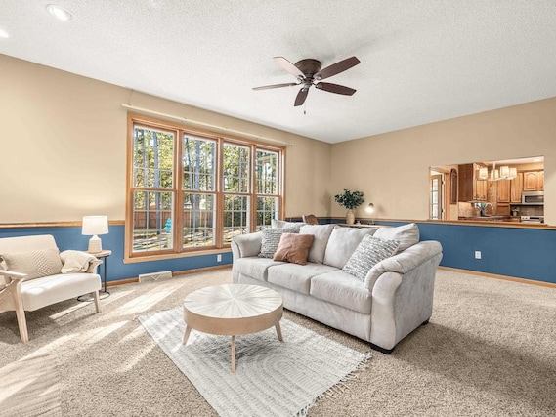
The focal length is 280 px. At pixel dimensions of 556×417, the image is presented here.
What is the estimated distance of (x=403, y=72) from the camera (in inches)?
134

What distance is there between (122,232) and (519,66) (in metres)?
5.36

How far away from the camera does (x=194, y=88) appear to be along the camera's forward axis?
3834 mm

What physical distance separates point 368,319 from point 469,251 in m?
3.79

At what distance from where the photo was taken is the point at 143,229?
4184 millimetres

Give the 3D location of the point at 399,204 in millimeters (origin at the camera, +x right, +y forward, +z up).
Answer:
(2509, 5928, 83)

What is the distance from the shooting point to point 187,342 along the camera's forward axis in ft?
7.35

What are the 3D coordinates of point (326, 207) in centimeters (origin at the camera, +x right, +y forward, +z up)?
(121, 707, 3)

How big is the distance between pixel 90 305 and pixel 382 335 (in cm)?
302

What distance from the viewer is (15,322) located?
8.35ft

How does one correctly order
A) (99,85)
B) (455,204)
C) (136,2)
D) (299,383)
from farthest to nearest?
1. (455,204)
2. (99,85)
3. (136,2)
4. (299,383)

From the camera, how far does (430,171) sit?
5.56 m

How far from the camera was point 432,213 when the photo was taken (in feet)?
20.1

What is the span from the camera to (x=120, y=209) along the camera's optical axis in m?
3.88

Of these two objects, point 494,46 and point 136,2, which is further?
point 494,46

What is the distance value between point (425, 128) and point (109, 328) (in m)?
5.96

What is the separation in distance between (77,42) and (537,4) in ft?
13.4

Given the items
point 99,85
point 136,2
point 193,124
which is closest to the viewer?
point 136,2

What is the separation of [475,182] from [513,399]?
6.01 metres

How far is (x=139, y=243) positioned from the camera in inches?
163

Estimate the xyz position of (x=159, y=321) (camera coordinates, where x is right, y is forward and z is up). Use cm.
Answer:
(-114, 264, -109)

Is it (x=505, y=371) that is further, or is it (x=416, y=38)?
(x=416, y=38)

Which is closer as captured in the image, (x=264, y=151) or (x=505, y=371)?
(x=505, y=371)
